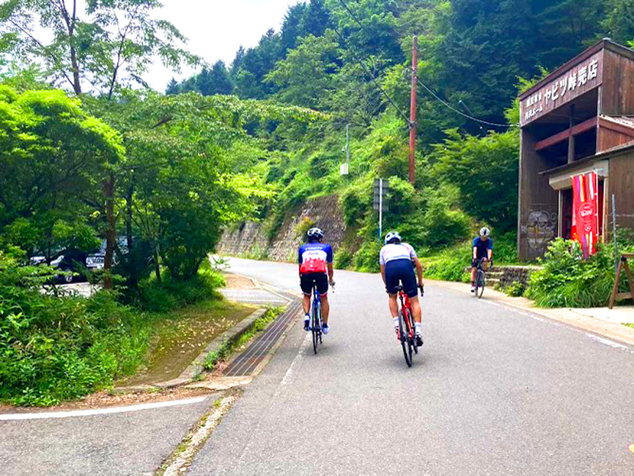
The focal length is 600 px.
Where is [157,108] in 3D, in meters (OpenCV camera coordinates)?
(-2.77, -2.25, 10.45)

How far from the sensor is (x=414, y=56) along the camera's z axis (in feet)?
95.2

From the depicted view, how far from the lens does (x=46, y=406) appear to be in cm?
589

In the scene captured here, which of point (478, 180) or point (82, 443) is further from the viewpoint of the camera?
point (478, 180)

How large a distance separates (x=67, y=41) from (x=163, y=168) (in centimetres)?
280

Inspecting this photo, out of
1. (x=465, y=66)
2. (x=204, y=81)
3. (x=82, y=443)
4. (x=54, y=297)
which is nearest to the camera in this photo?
(x=82, y=443)

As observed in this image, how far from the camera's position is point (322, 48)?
53.8m

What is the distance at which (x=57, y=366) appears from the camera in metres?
6.59

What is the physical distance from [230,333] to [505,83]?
29.1 meters

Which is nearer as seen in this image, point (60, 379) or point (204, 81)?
point (60, 379)

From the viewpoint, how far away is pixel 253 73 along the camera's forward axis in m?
65.7

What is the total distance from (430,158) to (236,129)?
83.0 ft

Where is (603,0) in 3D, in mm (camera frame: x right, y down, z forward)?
(15414, -12764, 32344)

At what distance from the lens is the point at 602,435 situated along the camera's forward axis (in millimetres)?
4691

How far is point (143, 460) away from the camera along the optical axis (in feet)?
14.2

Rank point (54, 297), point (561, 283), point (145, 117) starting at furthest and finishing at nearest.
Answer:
point (561, 283) > point (145, 117) > point (54, 297)

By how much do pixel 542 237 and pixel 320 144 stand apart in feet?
96.6

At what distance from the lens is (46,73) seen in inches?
423

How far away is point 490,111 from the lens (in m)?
34.4

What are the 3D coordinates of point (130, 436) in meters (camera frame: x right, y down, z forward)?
(-1.53, 1.62, 4.91)

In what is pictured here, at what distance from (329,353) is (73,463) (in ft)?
15.1

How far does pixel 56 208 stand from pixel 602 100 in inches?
587

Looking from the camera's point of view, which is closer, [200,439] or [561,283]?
[200,439]
